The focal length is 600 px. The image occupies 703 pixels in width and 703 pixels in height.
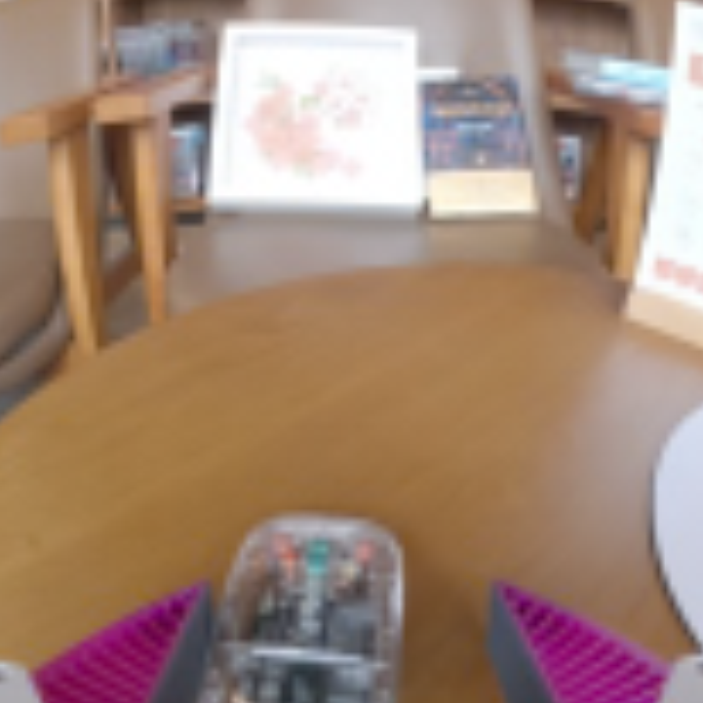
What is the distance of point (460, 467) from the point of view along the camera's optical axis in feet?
0.875

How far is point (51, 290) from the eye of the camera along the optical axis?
700 mm

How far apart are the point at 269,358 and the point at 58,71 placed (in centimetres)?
80.9

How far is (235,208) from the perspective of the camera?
31.65 inches

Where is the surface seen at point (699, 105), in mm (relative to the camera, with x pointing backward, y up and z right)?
(-300, 153, 214)

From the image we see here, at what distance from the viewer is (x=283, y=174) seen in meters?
0.813

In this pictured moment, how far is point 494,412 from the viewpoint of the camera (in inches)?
11.81

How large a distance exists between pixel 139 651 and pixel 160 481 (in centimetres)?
14.8

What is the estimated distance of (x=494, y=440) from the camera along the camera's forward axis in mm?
283

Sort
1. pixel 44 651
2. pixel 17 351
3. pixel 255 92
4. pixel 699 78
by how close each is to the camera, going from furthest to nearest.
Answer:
pixel 255 92, pixel 17 351, pixel 699 78, pixel 44 651

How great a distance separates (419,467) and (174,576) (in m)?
0.118

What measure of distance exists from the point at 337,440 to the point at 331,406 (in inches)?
1.06

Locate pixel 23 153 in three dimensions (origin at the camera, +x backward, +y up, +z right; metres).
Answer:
(-0.854, 0.335, -0.549)

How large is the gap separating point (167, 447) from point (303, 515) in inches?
3.11

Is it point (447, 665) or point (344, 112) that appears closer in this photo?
point (447, 665)

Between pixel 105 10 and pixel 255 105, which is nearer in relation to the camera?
pixel 255 105

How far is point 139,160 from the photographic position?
0.683m

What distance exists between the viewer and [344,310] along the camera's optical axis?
1.273 feet

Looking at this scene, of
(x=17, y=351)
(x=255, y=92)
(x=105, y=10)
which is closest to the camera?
(x=17, y=351)

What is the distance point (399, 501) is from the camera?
0.249m

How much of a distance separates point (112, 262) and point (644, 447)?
84.1 cm

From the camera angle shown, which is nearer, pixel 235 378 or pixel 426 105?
pixel 235 378

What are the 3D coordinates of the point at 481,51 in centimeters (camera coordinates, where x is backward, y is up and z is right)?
(-83.7, 47.1, 20.1)
